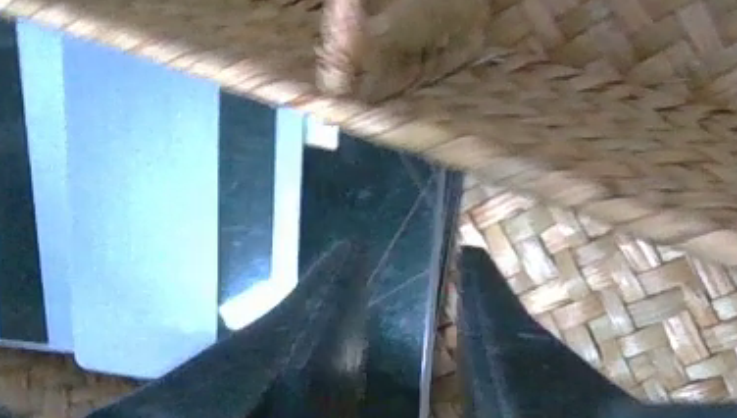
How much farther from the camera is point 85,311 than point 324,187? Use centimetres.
approximately 3.8 cm
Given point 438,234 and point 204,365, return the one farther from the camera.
point 438,234
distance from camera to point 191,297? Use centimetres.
approximately 19.8 cm
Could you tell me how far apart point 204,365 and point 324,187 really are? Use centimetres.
approximately 8.1 cm
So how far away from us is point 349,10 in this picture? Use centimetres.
approximately 11.3 cm
